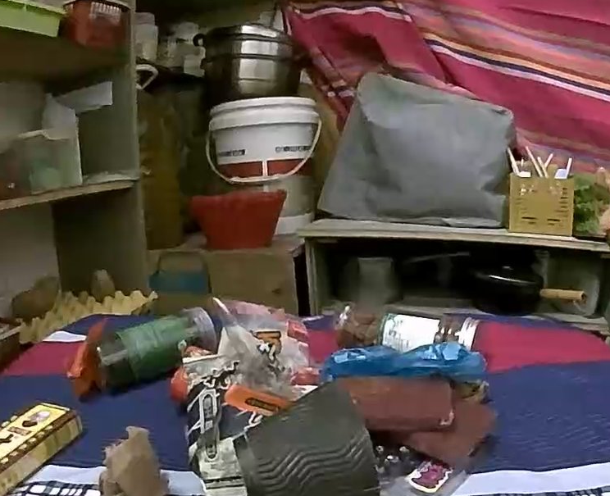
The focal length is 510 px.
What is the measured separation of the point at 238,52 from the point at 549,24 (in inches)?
34.70

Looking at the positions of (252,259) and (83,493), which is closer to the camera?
(83,493)

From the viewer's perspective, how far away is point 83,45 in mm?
899

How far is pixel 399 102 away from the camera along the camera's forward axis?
3.929 feet

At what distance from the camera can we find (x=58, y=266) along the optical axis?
117.7 centimetres

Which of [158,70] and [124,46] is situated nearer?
[124,46]

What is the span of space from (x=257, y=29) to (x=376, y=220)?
617 millimetres

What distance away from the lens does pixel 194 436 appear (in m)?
0.314

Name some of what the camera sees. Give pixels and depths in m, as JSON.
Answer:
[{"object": "striped curtain", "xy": [571, 9], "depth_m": 1.226}, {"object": "low shelf", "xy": [456, 266], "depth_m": 1.241}, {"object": "black cup", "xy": [313, 469], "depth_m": 0.253}, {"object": "white bucket", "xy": [262, 140], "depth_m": 1.316}]

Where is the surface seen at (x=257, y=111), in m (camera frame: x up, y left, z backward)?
(0.365, 0.125, -1.301)

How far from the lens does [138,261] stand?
111.3 centimetres

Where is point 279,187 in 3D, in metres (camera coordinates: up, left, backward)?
(0.162, 0.068, -1.337)

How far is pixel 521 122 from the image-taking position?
1.351 metres

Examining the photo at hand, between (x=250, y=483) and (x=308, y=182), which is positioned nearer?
(x=250, y=483)

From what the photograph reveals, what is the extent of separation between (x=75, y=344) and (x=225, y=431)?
0.354 metres

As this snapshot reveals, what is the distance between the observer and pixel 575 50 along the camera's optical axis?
1268mm

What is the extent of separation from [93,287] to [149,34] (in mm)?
748

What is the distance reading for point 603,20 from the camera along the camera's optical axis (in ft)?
3.956
